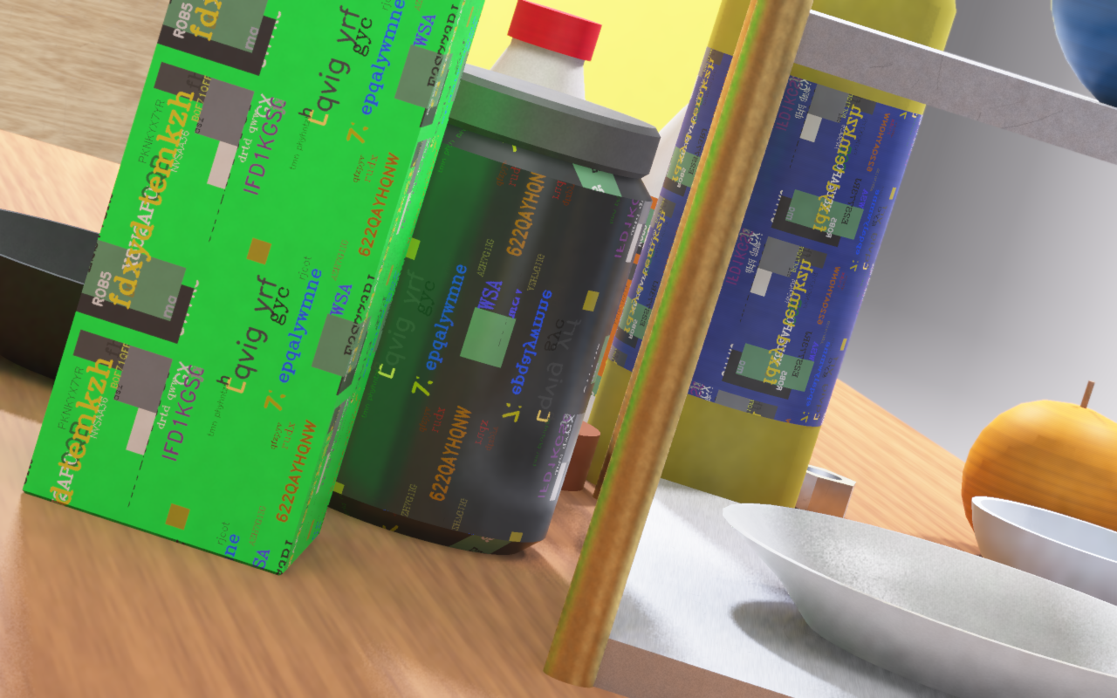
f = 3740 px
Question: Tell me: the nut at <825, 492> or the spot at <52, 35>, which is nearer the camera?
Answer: the nut at <825, 492>

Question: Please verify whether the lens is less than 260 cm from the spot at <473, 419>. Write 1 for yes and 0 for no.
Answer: 1

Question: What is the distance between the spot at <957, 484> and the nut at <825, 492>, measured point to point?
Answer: around 24.4 cm

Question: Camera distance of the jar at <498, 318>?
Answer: around 103.0 cm

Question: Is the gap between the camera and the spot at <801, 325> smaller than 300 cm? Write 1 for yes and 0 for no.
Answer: 1

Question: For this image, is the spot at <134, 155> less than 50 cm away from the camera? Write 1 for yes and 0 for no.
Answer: 0

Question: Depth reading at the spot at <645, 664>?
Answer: around 91.5 cm

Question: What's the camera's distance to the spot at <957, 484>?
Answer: around 158.0 cm

